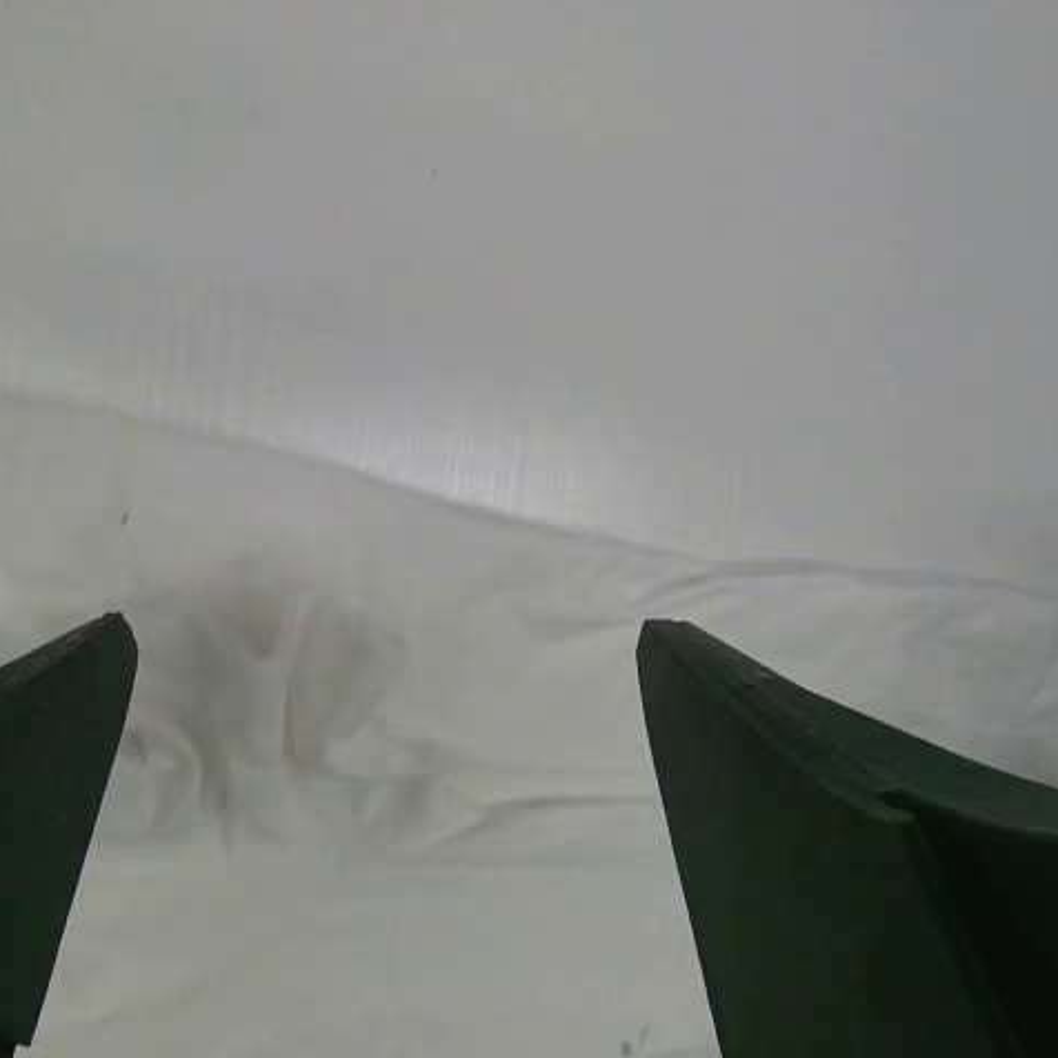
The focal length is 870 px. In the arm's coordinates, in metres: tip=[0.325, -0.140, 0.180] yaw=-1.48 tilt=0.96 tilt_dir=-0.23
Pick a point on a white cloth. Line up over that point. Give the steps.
White cloth: at (385, 841)
Spot straight below the gripper: (218, 600)
Offset right in the image ≈ 0.061 m
Offset up in the image ≈ -0.091 m
Image right, in the arm's axes = (cos(yaw), sin(yaw)) = (cos(-1.48), sin(-1.48)) = (0.091, -0.996)
Image up, in the arm's axes = (-sin(yaw), cos(yaw)) = (0.996, 0.091)
Move = offset right · image right + offset up · image up = 0.061 · (0.091, -0.996) + (-0.091) · (0.996, 0.091) = (-0.085, -0.069) m
Goal = tip + move = (0.325, -0.140) + (-0.085, -0.069) = (0.240, -0.209) m
Distance to move = √((-0.085)² + (-0.069)²) = 0.109 m
Already lined up (within 0.02 m)? 0.109 ≥ 0.02, so no
